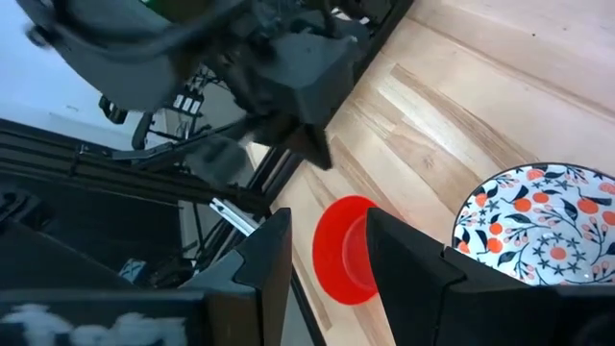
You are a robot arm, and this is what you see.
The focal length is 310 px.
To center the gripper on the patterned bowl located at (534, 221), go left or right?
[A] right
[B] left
[A]
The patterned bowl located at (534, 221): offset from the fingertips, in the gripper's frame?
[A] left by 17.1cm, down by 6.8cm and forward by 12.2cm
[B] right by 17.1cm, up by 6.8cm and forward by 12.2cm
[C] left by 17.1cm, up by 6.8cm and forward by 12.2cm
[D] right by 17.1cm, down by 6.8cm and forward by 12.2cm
[D]
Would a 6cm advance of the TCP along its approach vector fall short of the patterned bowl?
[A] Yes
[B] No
[A]
